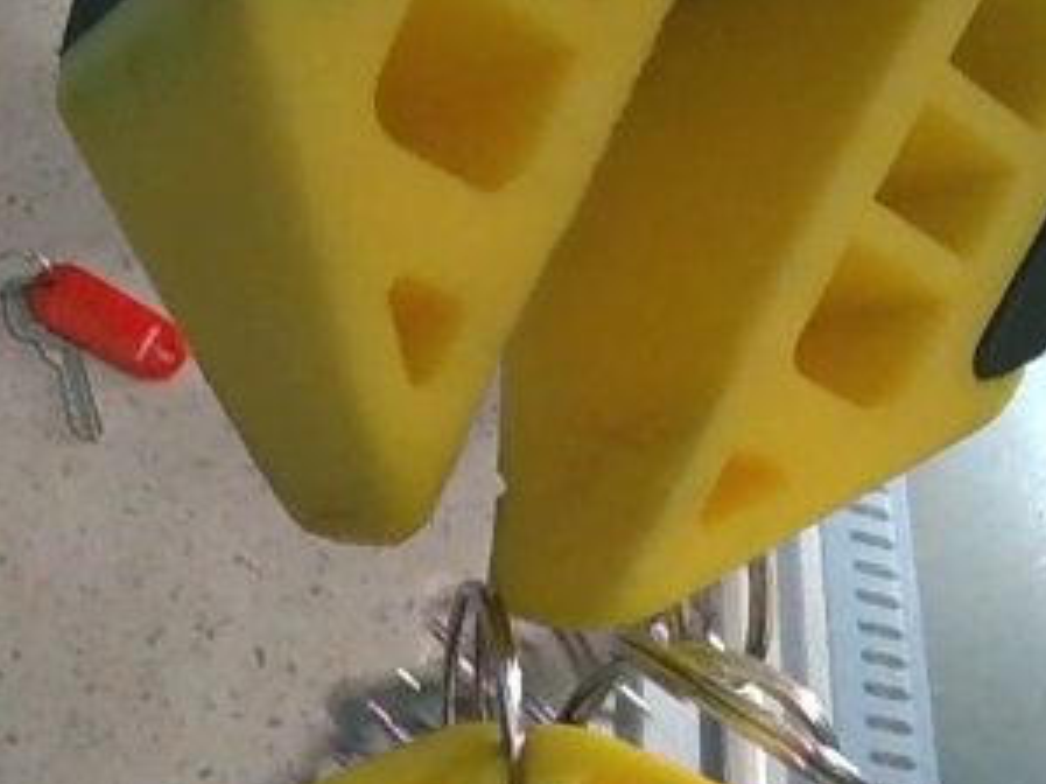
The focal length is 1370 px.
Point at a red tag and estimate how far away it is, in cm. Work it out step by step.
Pixel: (82, 306)
Endpoints: (35, 281), (184, 366)
Size in pixels = √((184 − 35)² + (366 − 281)²) = 172 px
Physical size ≈ 4.8 cm
Depth = focal length × physical size ÷ size in pixels = 1370 × 4.8 ÷ 172 = 38.2 cm
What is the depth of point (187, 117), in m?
0.077
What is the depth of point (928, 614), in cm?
47.4
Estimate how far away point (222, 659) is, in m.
0.363
